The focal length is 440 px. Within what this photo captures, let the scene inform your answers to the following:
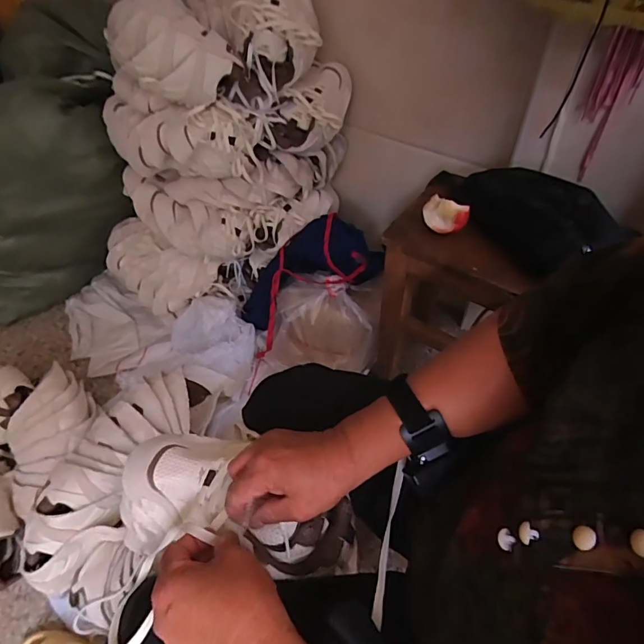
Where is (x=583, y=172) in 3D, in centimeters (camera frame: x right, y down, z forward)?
(40.1, -23.0, 66.9)

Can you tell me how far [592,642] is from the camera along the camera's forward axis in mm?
180

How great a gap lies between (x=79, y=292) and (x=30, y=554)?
2.445ft

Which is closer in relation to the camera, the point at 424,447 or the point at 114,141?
the point at 424,447

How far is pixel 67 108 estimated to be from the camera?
2.757ft

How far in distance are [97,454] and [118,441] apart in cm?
3.7

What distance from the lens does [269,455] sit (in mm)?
346

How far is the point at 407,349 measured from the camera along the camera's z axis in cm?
99.1

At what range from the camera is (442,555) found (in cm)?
32.4

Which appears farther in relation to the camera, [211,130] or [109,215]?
[109,215]

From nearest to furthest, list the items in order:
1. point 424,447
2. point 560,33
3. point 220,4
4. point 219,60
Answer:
point 424,447 < point 560,33 < point 219,60 < point 220,4

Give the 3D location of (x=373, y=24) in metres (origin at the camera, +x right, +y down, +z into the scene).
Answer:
(0.093, -0.538, 0.787)

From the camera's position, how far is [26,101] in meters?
0.793

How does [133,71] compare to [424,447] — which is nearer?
[424,447]

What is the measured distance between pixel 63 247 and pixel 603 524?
47.04 inches

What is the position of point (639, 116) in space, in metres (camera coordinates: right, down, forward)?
(0.423, -0.274, 0.581)

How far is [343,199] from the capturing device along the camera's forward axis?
1131 millimetres

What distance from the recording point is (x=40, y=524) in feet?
2.125

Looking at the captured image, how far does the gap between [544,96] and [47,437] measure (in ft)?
3.276

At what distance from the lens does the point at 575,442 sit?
0.238m

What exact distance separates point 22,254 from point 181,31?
64.5 cm

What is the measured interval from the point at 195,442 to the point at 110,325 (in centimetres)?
78.5

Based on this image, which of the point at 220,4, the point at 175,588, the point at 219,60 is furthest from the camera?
the point at 220,4
